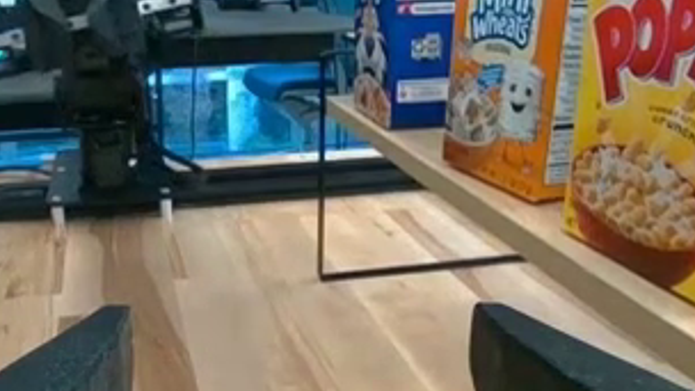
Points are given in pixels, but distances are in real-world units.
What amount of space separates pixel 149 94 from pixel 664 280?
1.870 feet

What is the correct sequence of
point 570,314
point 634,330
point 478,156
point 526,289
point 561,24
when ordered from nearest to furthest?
point 634,330 < point 561,24 < point 478,156 < point 570,314 < point 526,289

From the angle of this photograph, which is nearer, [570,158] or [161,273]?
[570,158]

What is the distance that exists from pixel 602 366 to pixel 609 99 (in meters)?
0.19

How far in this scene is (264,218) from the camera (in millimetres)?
735

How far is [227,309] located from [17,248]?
9.12 inches

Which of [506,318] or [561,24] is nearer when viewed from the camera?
[506,318]

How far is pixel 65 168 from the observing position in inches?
30.67

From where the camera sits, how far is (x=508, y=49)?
1.066 feet

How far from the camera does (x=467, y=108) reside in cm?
35.5

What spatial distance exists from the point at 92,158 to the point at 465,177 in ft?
1.57

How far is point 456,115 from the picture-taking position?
0.36 metres

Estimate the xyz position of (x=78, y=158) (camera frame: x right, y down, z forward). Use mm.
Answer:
(-303, -42, 804)

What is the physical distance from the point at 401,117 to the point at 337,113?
84 millimetres

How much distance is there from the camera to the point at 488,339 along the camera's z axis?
0.10 m

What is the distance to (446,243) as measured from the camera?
68.3 centimetres

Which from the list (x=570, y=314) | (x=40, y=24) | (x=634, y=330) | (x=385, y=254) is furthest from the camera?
(x=385, y=254)

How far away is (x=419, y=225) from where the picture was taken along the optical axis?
72.6 cm

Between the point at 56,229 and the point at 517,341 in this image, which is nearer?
the point at 517,341

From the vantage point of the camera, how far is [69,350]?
83 mm

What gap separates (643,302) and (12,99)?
99.3 cm

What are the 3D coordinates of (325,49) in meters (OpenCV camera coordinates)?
(-0.038, -0.230, 1.176)

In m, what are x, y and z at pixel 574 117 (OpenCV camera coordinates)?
(0.081, -0.028, 0.283)
